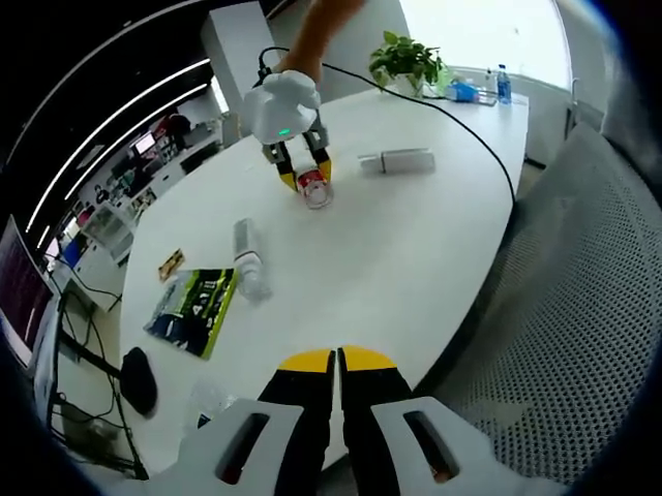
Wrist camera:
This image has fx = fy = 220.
Pixel (x=486, y=221) is at a depth of 20.7 cm.
Of the glossy printed packet at (x=191, y=310) and pixel (x=395, y=176), the lower depth value goes to the glossy printed packet at (x=191, y=310).
Along the camera's viewing axis, pixel (x=282, y=100) is 17.1 cm out.
Seen from the camera, pixel (x=449, y=165) lies at a depth of 30.5 cm.
